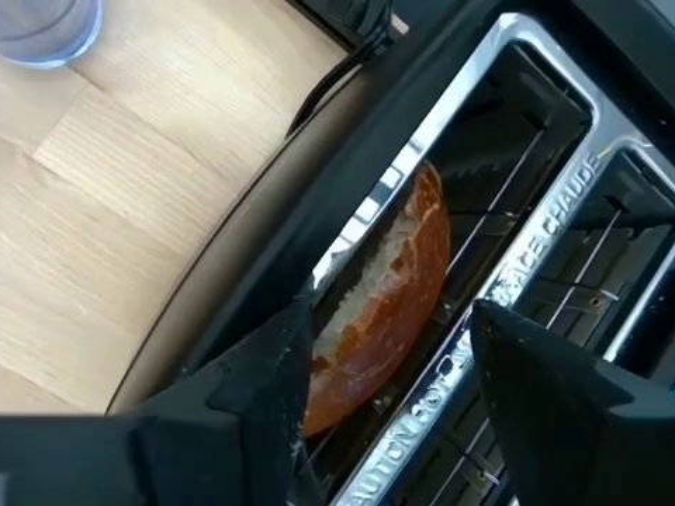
If the next step is grabbing the toaster at x=573, y=120, which way, left or right in the camera image, should the gripper head?
=> right
Rotate this image 180 degrees: would the toaster at x=573, y=120 then appear lower than the brown bagel at x=355, y=364?
=> yes
If the image were wrongly displayed as its mirror image, which way would one look from the brown bagel at x=355, y=364 to find the toaster at x=573, y=120, left or right?
=> left
In a Cartesian frame with y pointing up over the image, would subtracting the y of the toaster at x=573, y=120 from the y of the brown bagel at x=355, y=364 give a negative or positive number?
=> negative
